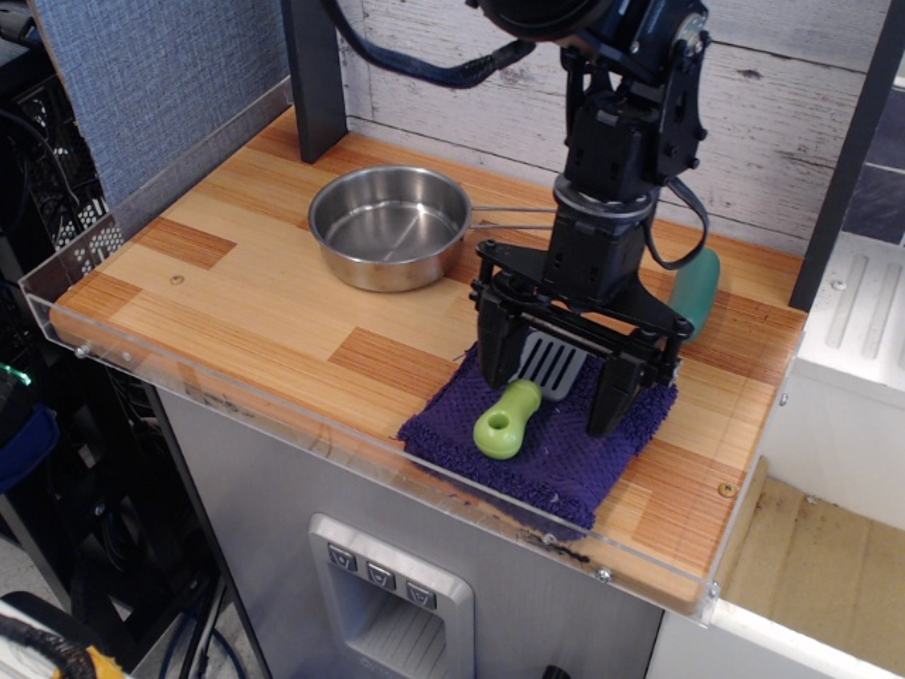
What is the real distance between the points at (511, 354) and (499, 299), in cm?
3.7
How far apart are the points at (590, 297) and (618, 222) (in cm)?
3.8
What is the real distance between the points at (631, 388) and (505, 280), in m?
0.074
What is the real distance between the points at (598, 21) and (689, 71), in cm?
5.9
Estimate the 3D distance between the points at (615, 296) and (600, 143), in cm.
7.0
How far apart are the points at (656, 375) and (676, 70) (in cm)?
12.9
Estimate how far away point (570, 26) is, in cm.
23.8
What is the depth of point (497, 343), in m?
0.393
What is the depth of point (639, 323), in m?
0.354
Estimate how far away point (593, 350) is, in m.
0.377
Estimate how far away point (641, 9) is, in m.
0.272
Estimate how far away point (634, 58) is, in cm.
27.7
